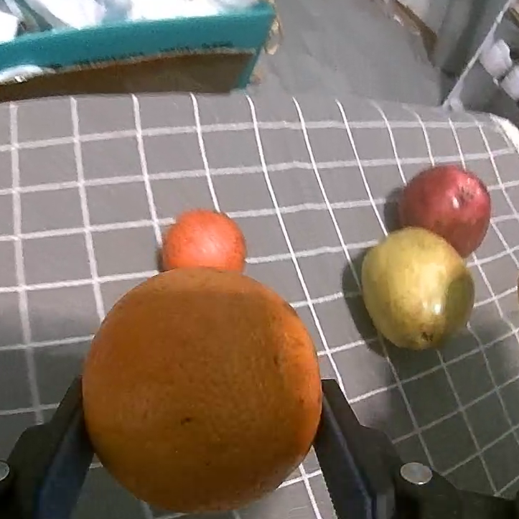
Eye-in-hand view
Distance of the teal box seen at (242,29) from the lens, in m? 0.442 metres
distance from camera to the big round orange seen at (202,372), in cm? 8.5 centimetres
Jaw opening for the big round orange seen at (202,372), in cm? 5.3 centimetres
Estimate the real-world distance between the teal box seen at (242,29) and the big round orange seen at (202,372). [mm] 465 millimetres
